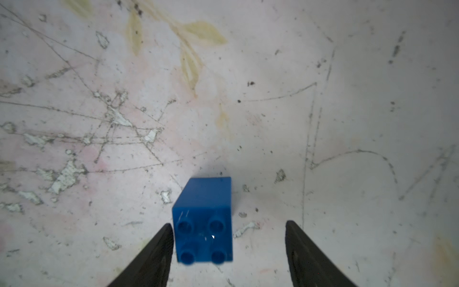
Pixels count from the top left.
<question>Work out how the tool tip must move in its own frame to touch the dark blue studded plastic brick. [cm]</question>
<answer>1.4 cm left, 2.1 cm up and 0.2 cm back</answer>
